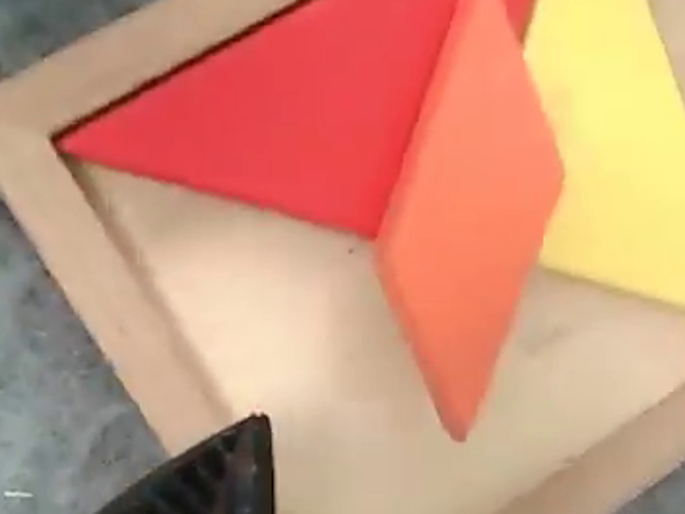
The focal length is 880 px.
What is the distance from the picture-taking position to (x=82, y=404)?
0.15 m

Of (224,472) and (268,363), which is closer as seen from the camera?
(224,472)

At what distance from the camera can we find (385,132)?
14.9 cm

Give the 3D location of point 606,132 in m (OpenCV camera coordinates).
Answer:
(0.048, -0.022, 0.163)

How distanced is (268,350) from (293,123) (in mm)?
40

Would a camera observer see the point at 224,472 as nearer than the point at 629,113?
Yes

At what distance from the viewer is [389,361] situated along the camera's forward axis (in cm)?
16.3

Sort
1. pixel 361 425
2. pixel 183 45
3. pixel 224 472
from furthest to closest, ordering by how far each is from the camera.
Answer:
pixel 361 425 > pixel 183 45 > pixel 224 472

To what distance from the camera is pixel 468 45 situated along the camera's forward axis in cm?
14.3

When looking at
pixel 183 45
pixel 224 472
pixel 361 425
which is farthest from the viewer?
pixel 361 425

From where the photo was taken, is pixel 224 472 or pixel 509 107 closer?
pixel 224 472

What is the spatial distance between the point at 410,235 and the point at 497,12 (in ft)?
0.13

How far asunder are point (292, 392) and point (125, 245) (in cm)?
4.0

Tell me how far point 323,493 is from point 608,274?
67mm

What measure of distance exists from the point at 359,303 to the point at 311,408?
0.069 ft

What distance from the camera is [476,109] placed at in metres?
0.14

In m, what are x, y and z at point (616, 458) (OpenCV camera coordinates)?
(0.055, 0.041, 0.179)

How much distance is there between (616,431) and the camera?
179 mm

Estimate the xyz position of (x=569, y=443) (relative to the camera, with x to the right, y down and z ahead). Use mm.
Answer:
(45, 37, 176)

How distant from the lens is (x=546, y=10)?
6.12 inches

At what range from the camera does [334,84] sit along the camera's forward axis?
145 mm

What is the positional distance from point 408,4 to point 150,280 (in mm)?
62

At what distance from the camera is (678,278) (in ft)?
0.56
